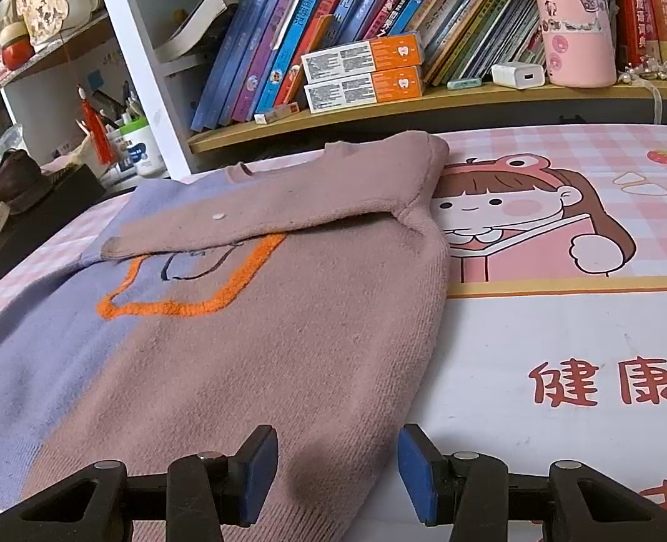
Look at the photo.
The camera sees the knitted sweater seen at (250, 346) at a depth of 9.2 inches.
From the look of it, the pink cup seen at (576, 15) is 15.7 inches from the camera.
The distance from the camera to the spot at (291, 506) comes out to 5.5 inches.
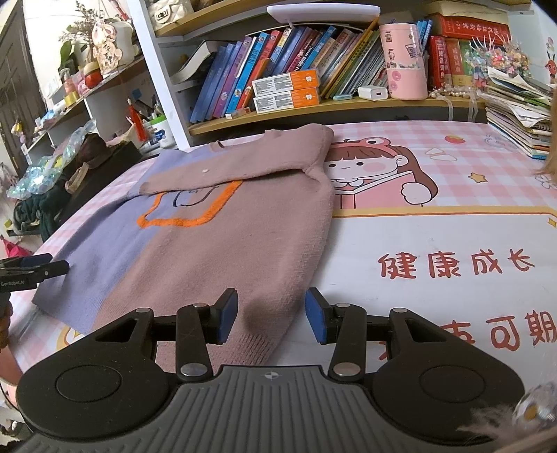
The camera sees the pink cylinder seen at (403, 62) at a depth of 14.5 inches.
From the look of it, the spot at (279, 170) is 12.3 inches from the camera.
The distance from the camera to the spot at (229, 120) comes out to 22.6 inches.
